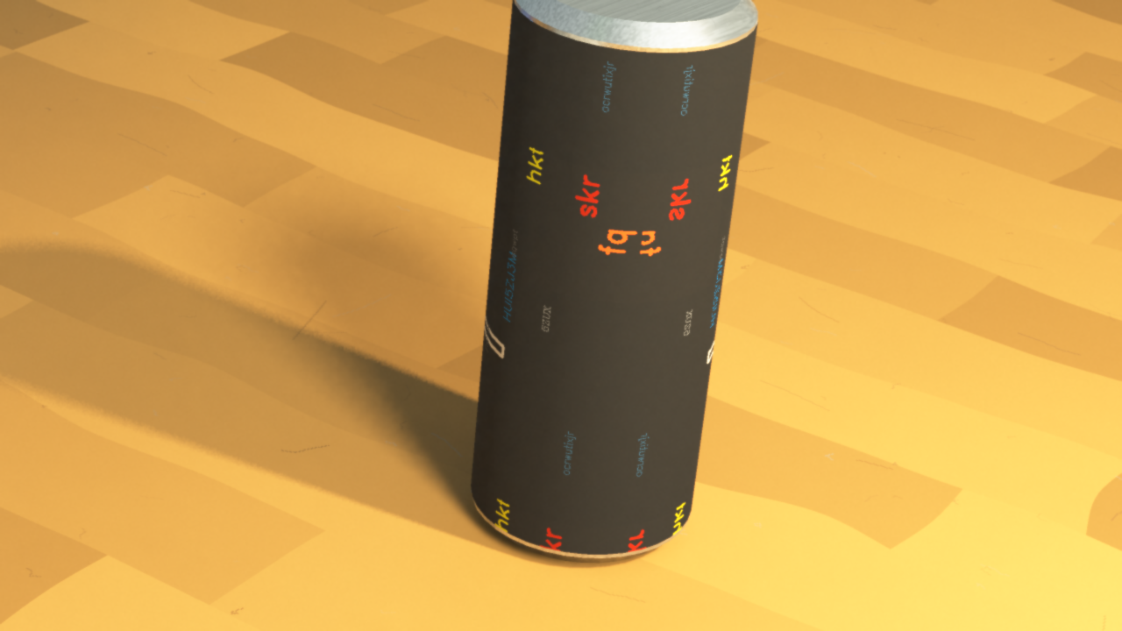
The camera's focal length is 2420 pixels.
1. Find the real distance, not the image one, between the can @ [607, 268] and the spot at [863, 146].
Approximately 291 mm
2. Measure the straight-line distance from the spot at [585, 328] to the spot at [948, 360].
Approximately 172 mm
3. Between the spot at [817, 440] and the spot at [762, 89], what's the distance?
Approximately 236 mm
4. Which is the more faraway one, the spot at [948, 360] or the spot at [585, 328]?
The spot at [948, 360]
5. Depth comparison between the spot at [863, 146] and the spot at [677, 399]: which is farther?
The spot at [863, 146]
